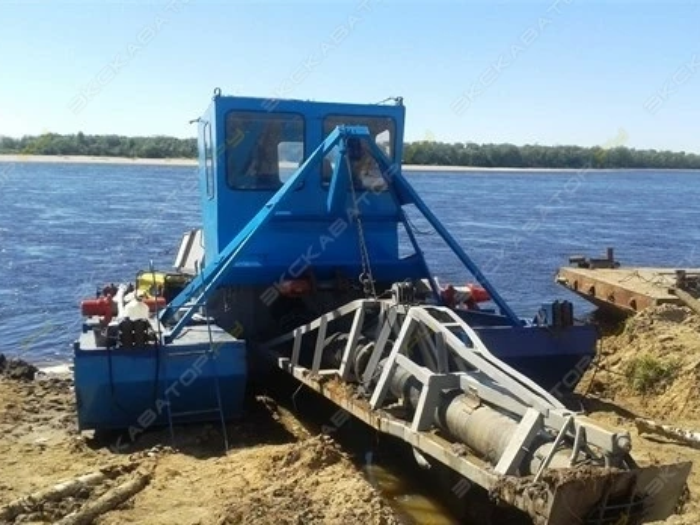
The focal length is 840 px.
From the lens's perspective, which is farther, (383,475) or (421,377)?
(383,475)

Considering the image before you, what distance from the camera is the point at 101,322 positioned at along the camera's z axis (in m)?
8.14

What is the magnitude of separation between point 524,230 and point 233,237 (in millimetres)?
25403

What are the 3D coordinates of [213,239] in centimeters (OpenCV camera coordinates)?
(-152, -26, 937)

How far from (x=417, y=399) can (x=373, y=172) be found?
3409 mm

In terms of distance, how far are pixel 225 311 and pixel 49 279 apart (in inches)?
477

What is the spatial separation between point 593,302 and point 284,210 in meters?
7.58

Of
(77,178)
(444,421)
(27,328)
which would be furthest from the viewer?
(77,178)

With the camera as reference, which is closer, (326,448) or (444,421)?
(444,421)

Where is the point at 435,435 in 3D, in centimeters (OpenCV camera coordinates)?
(57, 115, 559)

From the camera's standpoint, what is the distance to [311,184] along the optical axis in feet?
29.8

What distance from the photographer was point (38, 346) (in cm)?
1378

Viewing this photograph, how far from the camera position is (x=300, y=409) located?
8936 mm

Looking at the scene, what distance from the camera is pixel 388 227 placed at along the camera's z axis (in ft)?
30.5

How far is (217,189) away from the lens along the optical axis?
29.7 ft

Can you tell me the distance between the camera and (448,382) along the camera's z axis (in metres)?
5.62

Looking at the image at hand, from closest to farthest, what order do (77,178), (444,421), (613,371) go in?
(444,421) → (613,371) → (77,178)

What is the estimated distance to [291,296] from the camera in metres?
8.83

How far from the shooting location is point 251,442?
7796 millimetres

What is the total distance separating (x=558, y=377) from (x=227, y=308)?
11.8 feet

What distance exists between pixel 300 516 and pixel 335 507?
0.31 meters

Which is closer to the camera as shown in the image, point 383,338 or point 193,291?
point 383,338

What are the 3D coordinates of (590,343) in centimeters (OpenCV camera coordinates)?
(228, 76, 790)
